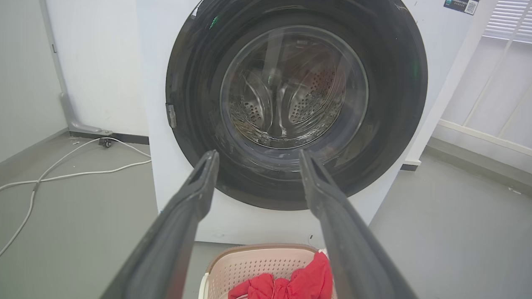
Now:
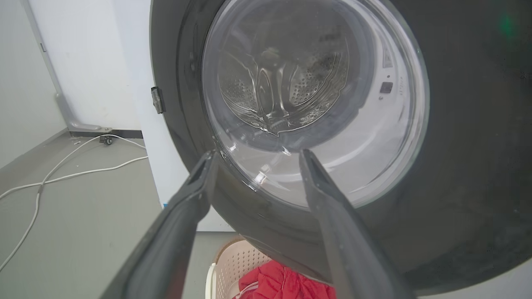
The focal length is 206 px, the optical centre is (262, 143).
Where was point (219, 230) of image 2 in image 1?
[213, 241]
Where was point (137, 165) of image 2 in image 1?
[134, 170]
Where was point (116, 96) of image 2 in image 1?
[120, 100]
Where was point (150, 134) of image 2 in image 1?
[157, 143]
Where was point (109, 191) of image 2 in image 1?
[105, 194]
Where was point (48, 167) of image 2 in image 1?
[45, 165]
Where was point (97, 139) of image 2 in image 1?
[97, 141]
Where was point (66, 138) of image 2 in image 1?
[65, 138]
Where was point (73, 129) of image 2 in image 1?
[73, 129]
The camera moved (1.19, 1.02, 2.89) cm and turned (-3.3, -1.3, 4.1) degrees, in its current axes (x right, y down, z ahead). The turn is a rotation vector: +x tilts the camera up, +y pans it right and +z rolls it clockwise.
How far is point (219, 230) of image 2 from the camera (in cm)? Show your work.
Match in image 1: (213, 241)
Lens distortion: small
Corrected for the turn = (213, 241) rotated by (3.3, 1.3, -4.1) degrees = (226, 229)
Disparity in x = 226 - 219 = 7 px, too small to triangulate
Depth: about 62.3 cm
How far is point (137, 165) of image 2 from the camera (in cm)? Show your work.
Match in image 1: (134, 170)
Lens distortion: small
Corrected for the turn = (134, 170) rotated by (3.3, 1.3, -4.1) degrees = (143, 166)
Disparity in x = 143 - 137 = 6 px, too small to triangulate
Depth: about 94.5 cm
